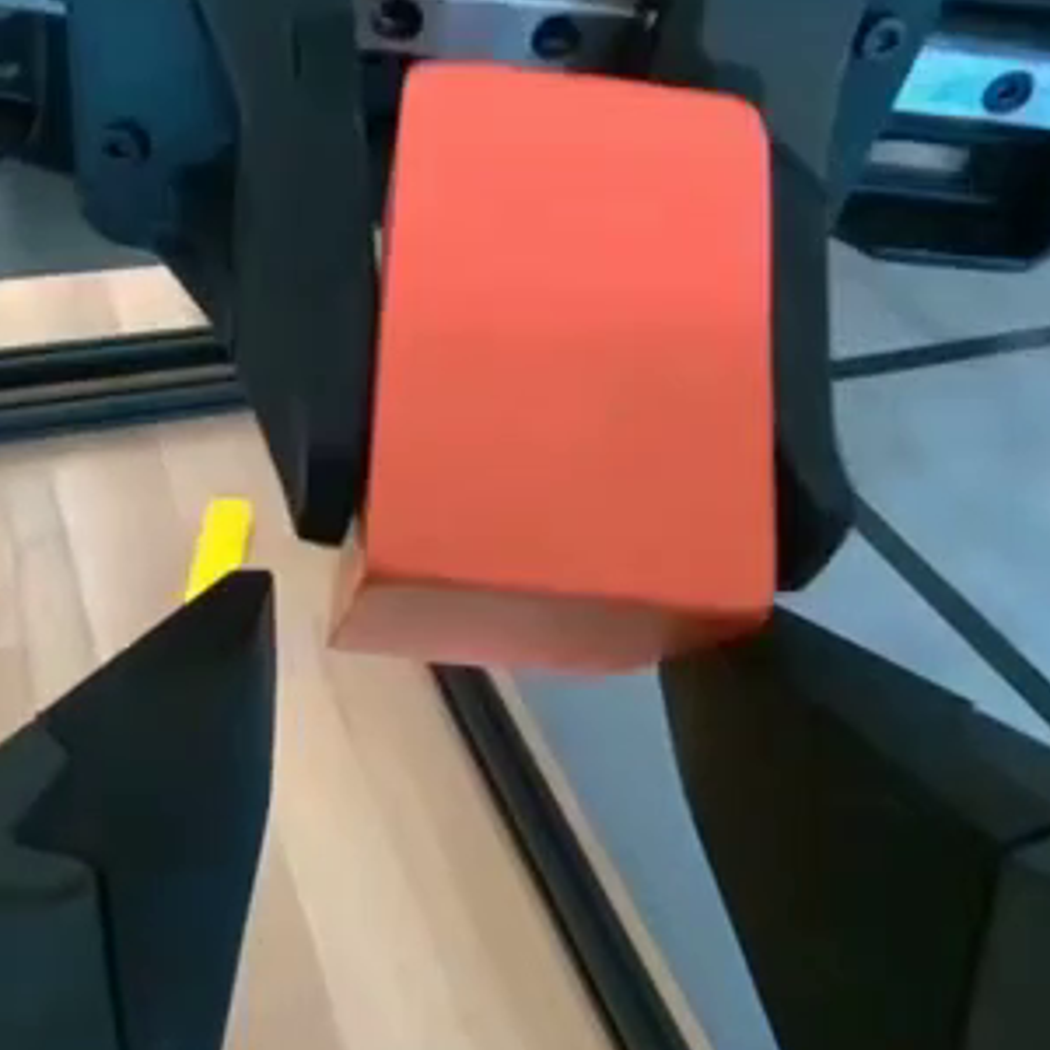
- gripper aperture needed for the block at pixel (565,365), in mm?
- I'd say 32 mm.
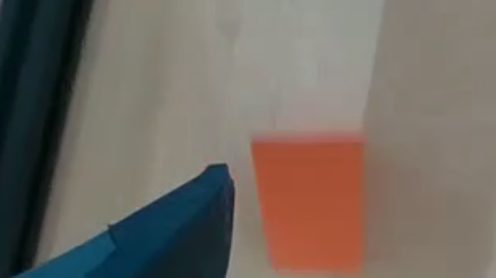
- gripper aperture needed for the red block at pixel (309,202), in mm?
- I'd say 33 mm.
